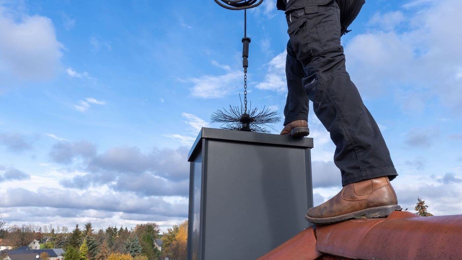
How far back from the lens is the brown leather boot at [357, 203]? Tell me briefly.
Looks like 4 feet.

What's the camera depth reading for the spot at pixel [373, 202]? Tell me briefly.
Somewhere near 4 feet.

distance camera the boot sole at [354, 214]
Answer in a sentence.
Its depth is about 4 feet.

